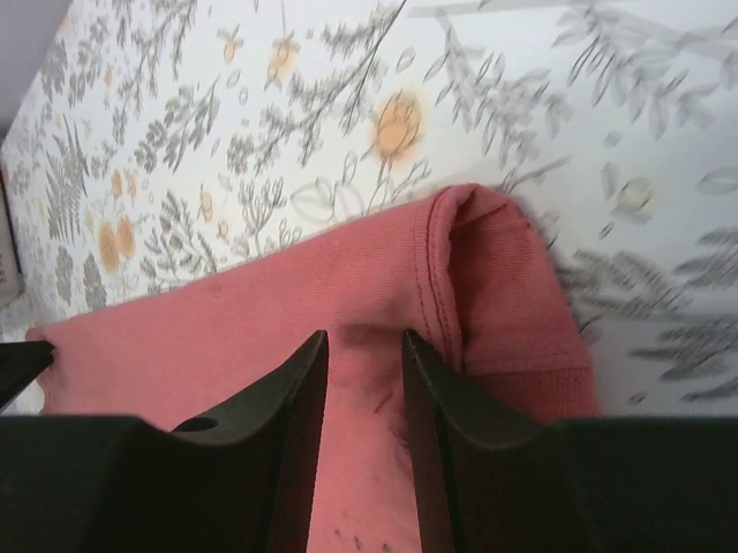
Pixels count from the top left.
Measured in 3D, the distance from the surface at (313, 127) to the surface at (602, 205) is 108 millimetres.
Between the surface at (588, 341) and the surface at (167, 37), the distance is 251 millimetres.
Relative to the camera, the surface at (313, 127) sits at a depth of 172 millimetres.
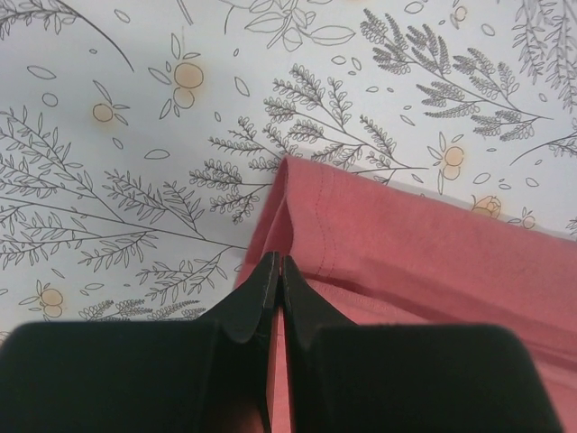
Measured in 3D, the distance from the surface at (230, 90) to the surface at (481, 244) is 157 millimetres.
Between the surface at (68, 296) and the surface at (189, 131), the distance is 106 millimetres.
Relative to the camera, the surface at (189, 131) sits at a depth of 166 millimetres.
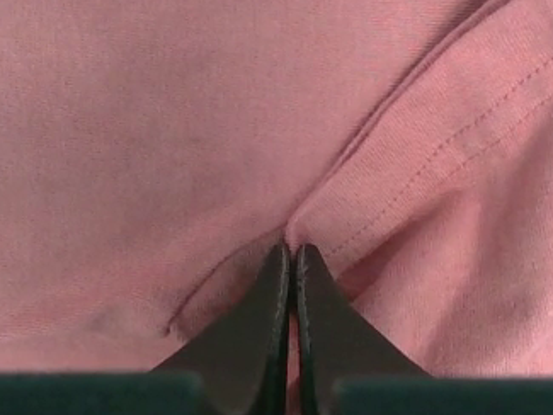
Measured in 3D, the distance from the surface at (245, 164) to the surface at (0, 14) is 55 millimetres.
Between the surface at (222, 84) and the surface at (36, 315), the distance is 65 millimetres.
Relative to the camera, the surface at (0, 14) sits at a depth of 123 millimetres.
